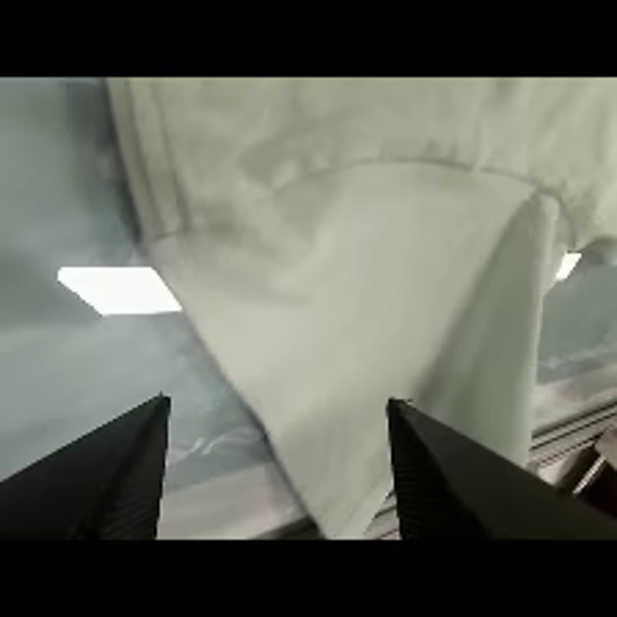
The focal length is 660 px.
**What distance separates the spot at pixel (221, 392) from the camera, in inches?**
Close to 9.0 in.

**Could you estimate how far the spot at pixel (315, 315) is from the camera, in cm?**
Roughly 24.3 cm from the viewpoint.

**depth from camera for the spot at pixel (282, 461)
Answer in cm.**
It's roughly 28.8 cm from the lens.

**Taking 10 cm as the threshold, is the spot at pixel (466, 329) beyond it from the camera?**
yes

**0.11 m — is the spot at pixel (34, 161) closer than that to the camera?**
no

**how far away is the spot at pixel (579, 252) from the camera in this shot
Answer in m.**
0.355 m, roughly.

